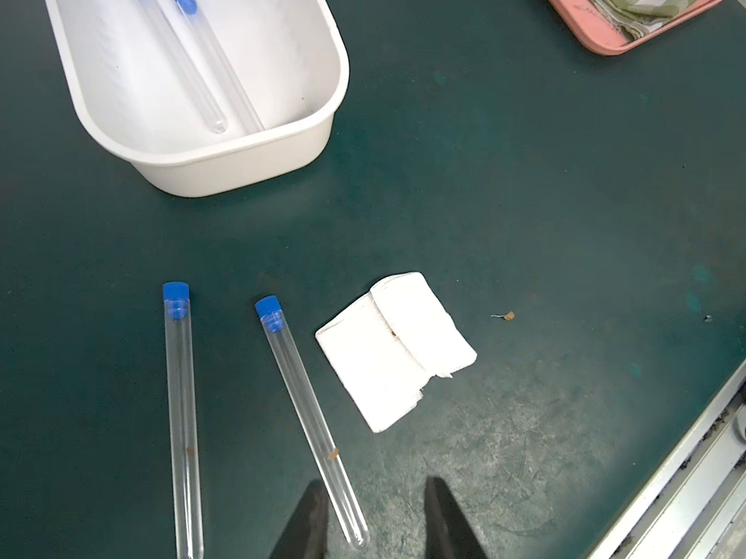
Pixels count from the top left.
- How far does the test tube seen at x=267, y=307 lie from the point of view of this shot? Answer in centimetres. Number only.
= 25.3
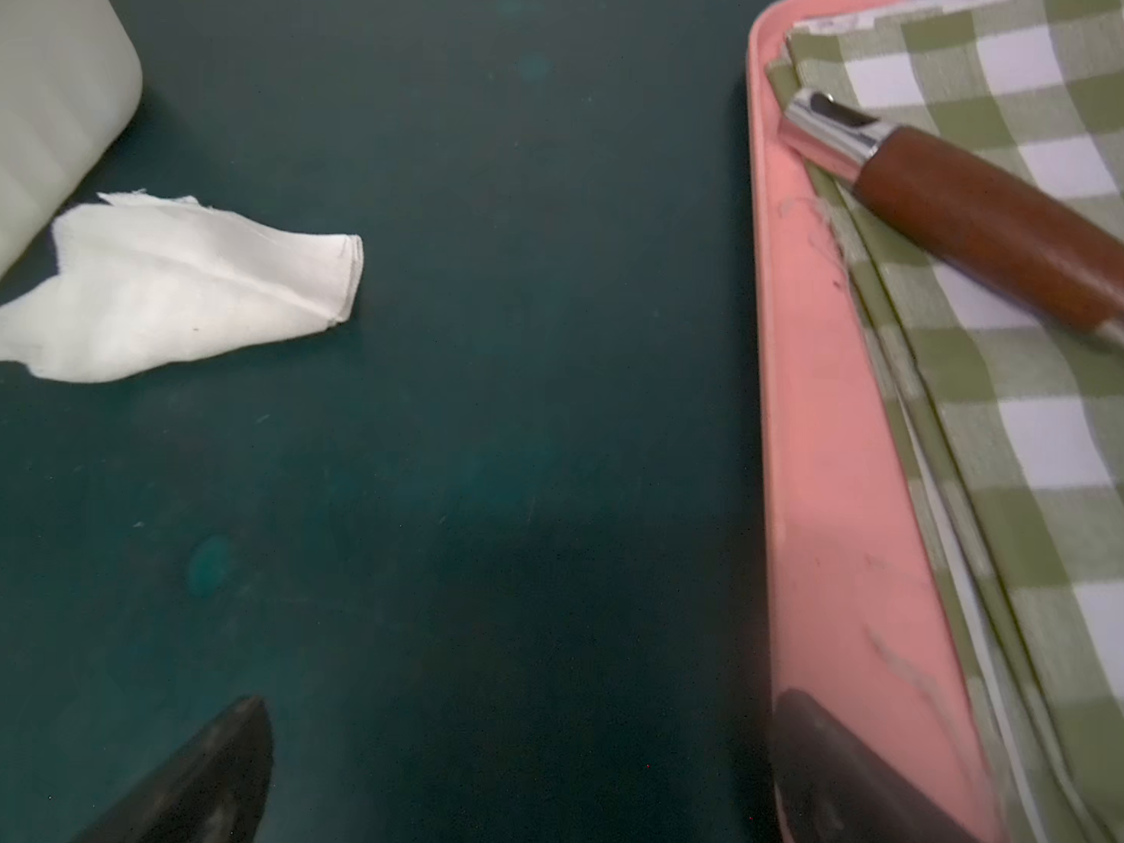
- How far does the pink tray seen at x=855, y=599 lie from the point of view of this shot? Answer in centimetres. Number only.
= 13.6
